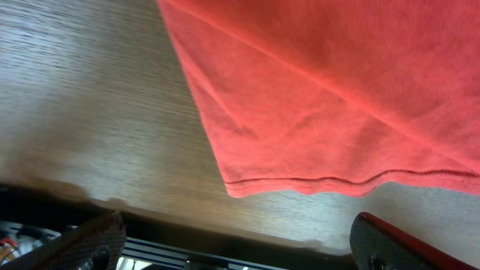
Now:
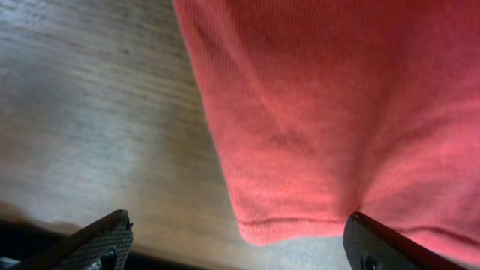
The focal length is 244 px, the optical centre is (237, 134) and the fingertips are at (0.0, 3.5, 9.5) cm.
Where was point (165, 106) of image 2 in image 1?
[183, 117]
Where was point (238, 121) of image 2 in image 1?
[217, 123]
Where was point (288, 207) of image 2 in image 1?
[252, 171]
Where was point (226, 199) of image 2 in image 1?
[217, 169]
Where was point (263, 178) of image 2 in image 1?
[235, 153]
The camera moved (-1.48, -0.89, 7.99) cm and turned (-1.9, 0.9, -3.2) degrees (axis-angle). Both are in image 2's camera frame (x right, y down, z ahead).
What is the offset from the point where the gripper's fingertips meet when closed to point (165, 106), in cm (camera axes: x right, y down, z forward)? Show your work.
Match in image 1: (183, 117)
Lens distortion: small, but the shift is too small to rely on once the turn is undone
Depth ≈ 7.8 cm
Right of the camera = (x - centre x) · depth / focal length = (165 - 237) · 7.8 / 244 = -2.3 cm
Down from the camera = (y - centre y) · depth / focal length = (106 - 134) · 7.8 / 244 = -0.9 cm
From the fingertips = (right, down, depth) - fingertips = (-2.3, -0.9, 7.8) - (0.0, 3.5, 9.5) = (-2.3, -4.4, -1.7) cm
Between the fingers? no
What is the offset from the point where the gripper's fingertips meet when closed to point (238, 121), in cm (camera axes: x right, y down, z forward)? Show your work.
Match in image 1: (217, 123)
Lens distortion: small
Without the rotation = (217, 123) rotated by (1.9, -0.9, 3.2) degrees = (214, 114)
Parallax in x = 214 - 238 = -24 px
Pixels from centre = 214 - 237 = -23 px
Depth = (focal length · move right - pixels from centre · move ahead) / parallax = (244 · (-1.48) - (-23) · 7.99) / (-24) = (-361.12 - (-183.77)) / (-24) = -177.35 / (-24) = 7.4 cm
Right of the camera = (x - centre x) · depth / focal length = (238 - 237) · 7.4 / 244 = 0.0 cm
Down from the camera = (y - centre y) · depth / focal length = (121 - 134) · 7.4 / 244 = -0.4 cm
From the fingertips = (right, down, depth) - fingertips = (0.0, -0.4, 7.4) - (0.0, 3.5, 9.5) = (0.0, -3.9, -2.1) cm
Between the fingers? no
